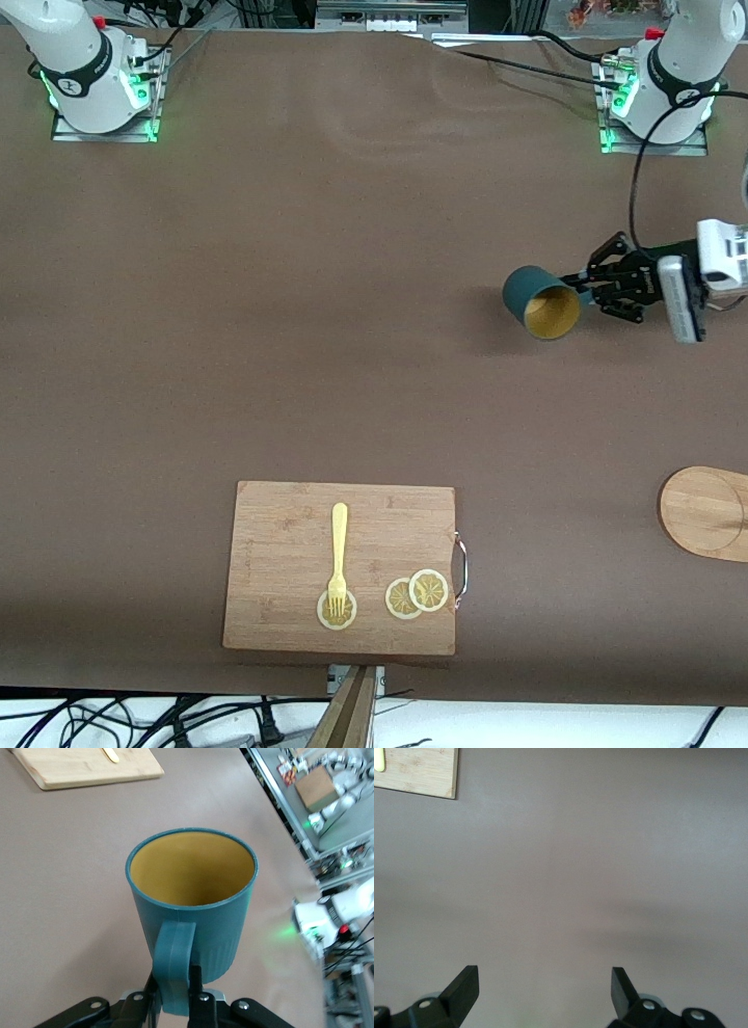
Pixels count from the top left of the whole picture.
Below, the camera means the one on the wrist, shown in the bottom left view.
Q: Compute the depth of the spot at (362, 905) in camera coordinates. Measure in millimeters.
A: around 776 millimeters
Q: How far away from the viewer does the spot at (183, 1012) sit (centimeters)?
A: around 14.2 centimeters
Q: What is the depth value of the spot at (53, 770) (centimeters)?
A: around 35.9 centimeters
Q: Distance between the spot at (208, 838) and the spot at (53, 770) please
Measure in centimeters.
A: around 32.1 centimeters
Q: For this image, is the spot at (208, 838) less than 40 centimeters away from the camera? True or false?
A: true
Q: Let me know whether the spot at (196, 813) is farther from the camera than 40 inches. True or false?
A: false
